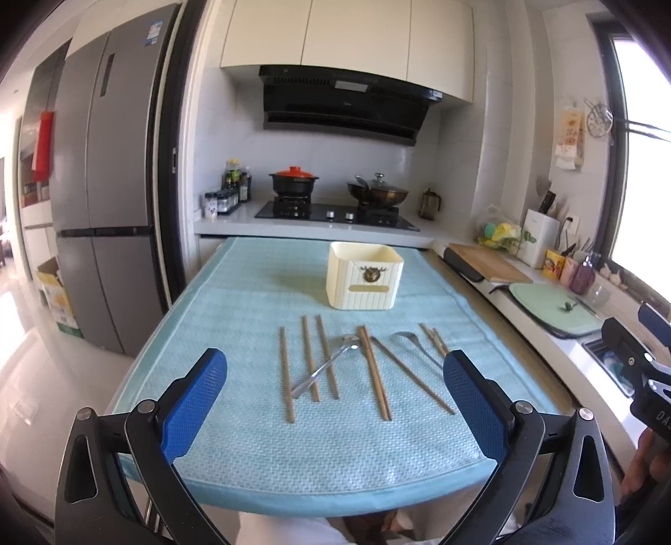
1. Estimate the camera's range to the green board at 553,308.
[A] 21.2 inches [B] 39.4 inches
A
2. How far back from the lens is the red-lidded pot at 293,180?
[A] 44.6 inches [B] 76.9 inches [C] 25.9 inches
A
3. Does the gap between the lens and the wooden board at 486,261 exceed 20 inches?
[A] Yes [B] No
A
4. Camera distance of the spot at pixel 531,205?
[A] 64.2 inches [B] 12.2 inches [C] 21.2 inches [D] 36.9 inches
D
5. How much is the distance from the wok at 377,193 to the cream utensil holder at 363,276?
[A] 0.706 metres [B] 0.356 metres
A
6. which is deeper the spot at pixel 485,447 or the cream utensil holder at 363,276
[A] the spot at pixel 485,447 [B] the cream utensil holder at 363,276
B
